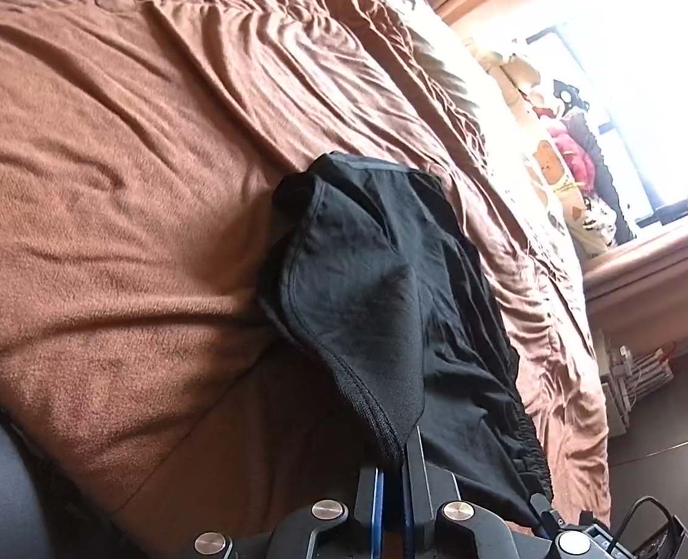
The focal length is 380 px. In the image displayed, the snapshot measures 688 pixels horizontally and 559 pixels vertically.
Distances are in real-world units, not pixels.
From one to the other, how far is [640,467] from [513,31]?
7.089 ft

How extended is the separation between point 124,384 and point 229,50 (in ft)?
1.139

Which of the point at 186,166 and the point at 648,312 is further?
the point at 648,312

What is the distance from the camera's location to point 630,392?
137.7 cm

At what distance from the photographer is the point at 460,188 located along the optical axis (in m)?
0.609

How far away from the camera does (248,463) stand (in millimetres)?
159

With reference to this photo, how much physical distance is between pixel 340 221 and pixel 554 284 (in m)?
0.828

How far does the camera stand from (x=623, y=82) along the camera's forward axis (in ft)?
5.398

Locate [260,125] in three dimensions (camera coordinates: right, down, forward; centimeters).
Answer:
(-7.6, -14.0, 31.4)

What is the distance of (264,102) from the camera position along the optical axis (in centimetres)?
34.7

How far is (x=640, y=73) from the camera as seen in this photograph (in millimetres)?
1545

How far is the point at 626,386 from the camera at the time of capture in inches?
54.08

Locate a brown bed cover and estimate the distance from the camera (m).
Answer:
(80, 189), 0.176 m

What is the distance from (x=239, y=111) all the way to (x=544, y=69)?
5.569ft

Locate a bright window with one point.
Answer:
(660, 67)

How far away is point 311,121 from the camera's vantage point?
1.308 feet

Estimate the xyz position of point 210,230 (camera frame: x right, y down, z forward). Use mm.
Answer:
(-87, -34, 234)

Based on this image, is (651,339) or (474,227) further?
(651,339)

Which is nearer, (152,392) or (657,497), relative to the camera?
(152,392)
